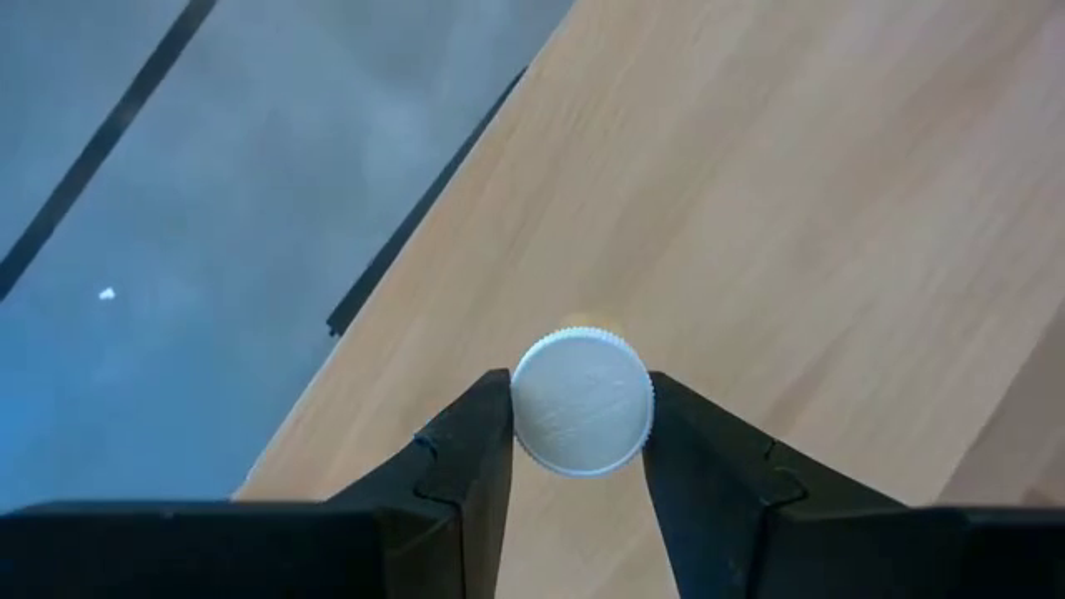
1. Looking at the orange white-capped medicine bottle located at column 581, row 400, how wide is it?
2.6 cm
